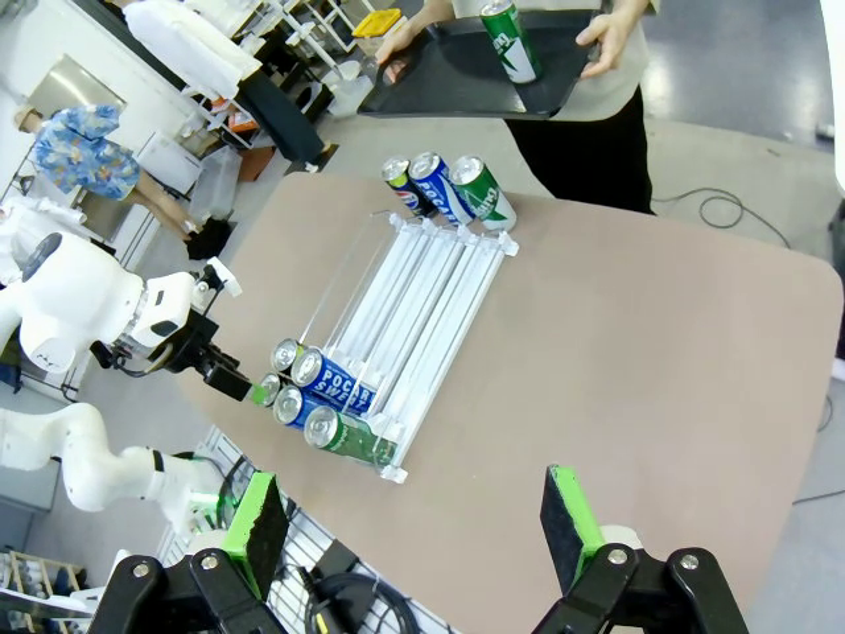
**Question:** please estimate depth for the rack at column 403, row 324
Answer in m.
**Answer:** 0.737 m

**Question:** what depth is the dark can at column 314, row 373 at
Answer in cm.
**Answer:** 60.2 cm

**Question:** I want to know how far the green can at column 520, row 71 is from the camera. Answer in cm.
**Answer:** 58.7 cm

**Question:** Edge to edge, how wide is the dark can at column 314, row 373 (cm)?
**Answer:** 4.8 cm

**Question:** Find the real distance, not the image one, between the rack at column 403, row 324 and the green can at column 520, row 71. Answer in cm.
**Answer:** 41.0 cm

